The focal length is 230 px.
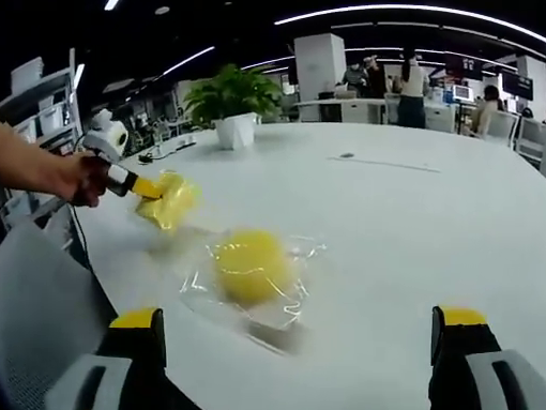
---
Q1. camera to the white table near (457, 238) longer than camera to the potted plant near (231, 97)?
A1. no

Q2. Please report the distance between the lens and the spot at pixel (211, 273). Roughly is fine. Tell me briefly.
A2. Estimated at 0.26 m.

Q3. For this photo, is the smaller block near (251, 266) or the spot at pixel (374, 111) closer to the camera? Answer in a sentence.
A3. The smaller block near (251, 266) is in front.

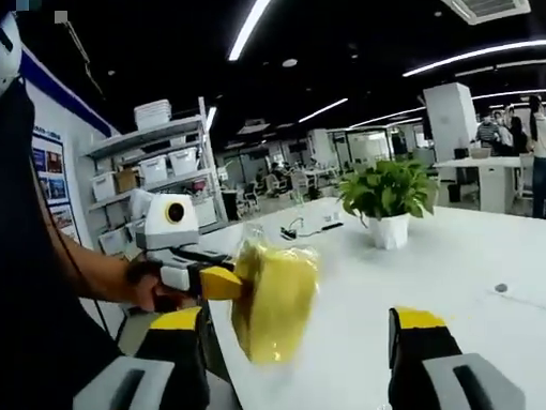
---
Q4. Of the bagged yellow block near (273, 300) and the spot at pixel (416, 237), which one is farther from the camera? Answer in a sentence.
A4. I'd go with the spot at pixel (416, 237).

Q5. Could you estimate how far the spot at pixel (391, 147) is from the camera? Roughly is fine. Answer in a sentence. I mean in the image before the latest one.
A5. I'd estimate 0.65 m.

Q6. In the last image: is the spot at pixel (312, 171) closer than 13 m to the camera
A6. yes

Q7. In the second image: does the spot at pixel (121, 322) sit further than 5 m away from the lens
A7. no

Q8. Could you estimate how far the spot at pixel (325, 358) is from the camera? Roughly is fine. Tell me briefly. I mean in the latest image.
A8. Close to 0.35 m.

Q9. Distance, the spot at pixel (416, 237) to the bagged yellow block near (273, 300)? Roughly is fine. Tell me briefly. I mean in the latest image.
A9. Looks like 0.85 m.

